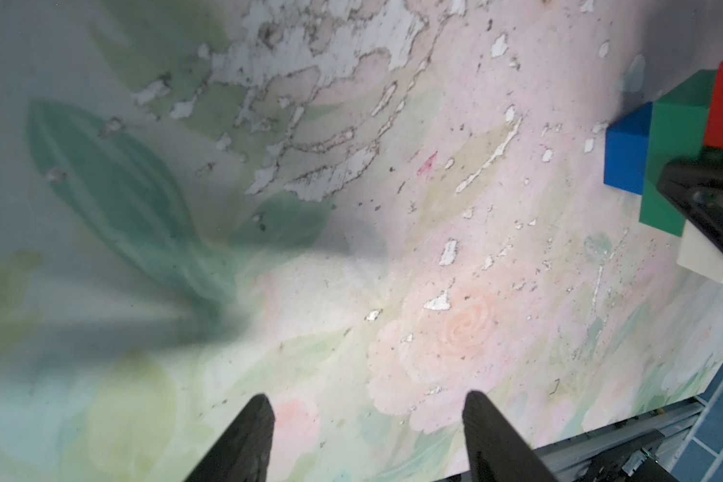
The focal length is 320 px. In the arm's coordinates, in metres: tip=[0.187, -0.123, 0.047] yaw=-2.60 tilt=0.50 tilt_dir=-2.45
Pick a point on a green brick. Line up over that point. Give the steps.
Green brick: at (682, 110)
Where the gripper would land: (324, 320)
Offset right in the image ≈ 0.146 m
Offset up in the image ≈ 0.068 m
Image right, in the arm's axes = (cos(yaw), sin(yaw)) = (cos(-2.60), sin(-2.60)) = (-0.857, -0.516)
Image up, in the arm's axes = (-sin(yaw), cos(yaw)) = (0.516, -0.857)
Move = offset right · image right + offset up · image up = 0.146 · (-0.857, -0.516) + 0.068 · (0.516, -0.857) = (-0.090, -0.134) m
New position = tip + move = (0.187, -0.123) + (-0.090, -0.134) = (0.097, -0.257) m
Length of the move = √((-0.090)² + (-0.134)²) = 0.161 m
Lined up before the move (within 0.02 m)? 0.161 ≥ 0.02, so no
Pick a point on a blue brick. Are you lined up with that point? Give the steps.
Blue brick: at (627, 134)
Where the gripper would land: (324, 320)
Offset right in the image ≈ 0.154 m
Offset up in the image ≈ 0.054 m
Image right, in the arm's axes = (cos(yaw), sin(yaw)) = (cos(-2.60), sin(-2.60)) = (-0.857, -0.516)
Image up, in the arm's axes = (-sin(yaw), cos(yaw)) = (0.516, -0.857)
Move = offset right · image right + offset up · image up = 0.154 · (-0.857, -0.516) + 0.054 · (0.516, -0.857) = (-0.104, -0.126) m
New position = tip + move = (0.187, -0.123) + (-0.104, -0.126) = (0.083, -0.249) m
Length of the move = √((-0.104)² + (-0.126)²) = 0.163 m
Lined up (within 0.02 m)? 0.163 ≥ 0.02, so no
